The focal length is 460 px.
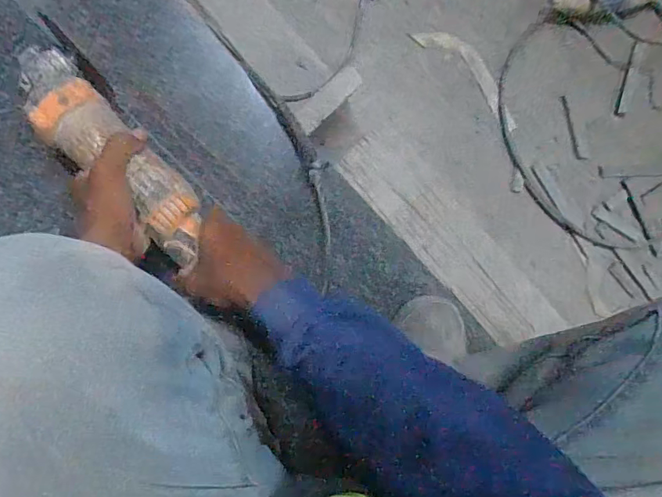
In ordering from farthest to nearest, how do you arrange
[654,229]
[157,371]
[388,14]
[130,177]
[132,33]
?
[654,229] → [388,14] → [132,33] → [130,177] → [157,371]

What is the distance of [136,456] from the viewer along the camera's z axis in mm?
193

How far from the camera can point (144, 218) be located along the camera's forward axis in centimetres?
44.7

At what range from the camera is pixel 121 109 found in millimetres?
540

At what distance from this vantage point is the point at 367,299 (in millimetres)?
603

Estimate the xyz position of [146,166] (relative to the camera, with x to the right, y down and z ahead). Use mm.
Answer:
(-183, -81, 454)

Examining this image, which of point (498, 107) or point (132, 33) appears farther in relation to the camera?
point (498, 107)

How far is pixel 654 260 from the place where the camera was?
31.43 inches

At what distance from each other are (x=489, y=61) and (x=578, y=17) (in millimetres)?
150

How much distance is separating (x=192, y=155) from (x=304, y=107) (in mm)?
156

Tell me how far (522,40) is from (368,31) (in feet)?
0.844

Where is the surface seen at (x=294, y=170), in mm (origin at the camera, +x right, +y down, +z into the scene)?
(-46, -99, 586)

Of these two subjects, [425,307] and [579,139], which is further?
[579,139]

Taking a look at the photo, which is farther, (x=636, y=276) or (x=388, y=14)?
(x=636, y=276)

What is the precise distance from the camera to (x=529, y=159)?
2.546 feet

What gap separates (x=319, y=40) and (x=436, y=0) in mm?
195

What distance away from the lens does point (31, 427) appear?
0.544ft

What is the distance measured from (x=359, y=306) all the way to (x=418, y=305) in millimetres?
76

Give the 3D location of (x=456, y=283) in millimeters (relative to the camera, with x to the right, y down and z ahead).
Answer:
(175, 49, 644)

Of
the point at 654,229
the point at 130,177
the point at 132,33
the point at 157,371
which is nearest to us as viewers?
the point at 157,371

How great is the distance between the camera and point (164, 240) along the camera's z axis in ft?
1.484

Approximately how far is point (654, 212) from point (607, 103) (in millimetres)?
209

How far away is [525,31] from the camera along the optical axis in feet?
2.435
